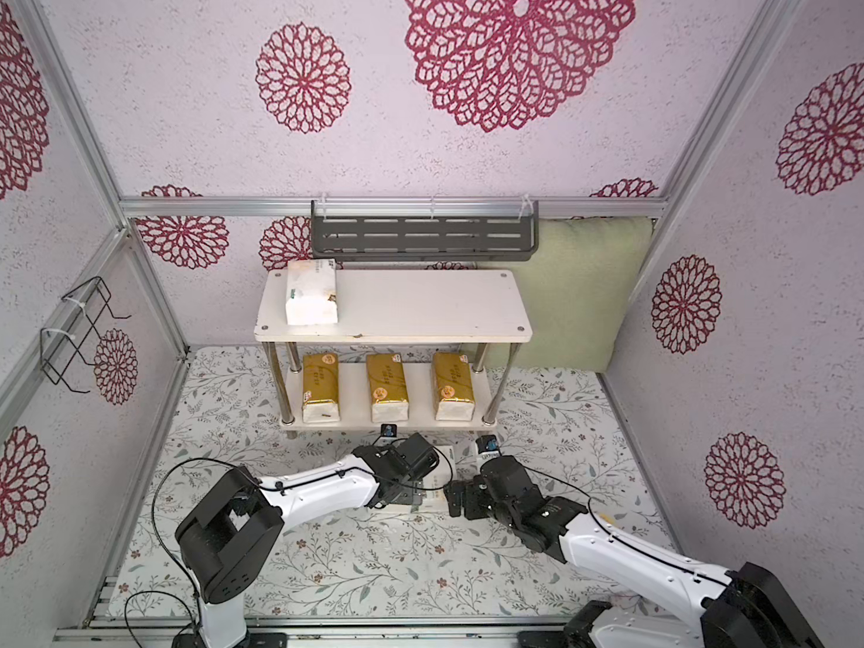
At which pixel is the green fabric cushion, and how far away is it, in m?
(575, 287), 0.991 m
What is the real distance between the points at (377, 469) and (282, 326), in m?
0.326
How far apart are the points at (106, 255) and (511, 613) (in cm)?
106.5
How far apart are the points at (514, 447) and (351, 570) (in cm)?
47.0
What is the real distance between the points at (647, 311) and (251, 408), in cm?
100.7
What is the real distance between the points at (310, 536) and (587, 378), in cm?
82.9
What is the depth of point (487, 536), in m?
0.896
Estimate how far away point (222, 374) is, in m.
1.187
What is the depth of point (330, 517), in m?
0.921
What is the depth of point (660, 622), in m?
0.570
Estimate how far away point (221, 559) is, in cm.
46.7
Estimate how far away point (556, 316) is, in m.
1.034
